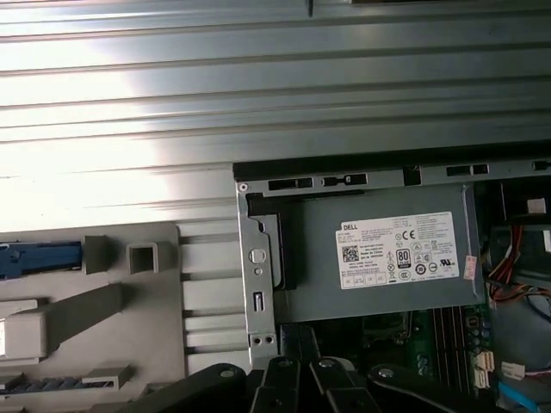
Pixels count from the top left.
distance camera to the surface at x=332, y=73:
386 mm
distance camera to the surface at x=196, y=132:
379 mm
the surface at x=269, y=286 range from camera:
200 mm
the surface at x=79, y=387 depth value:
330 mm
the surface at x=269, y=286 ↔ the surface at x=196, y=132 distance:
238 mm
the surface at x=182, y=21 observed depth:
386 mm
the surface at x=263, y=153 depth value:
379 mm
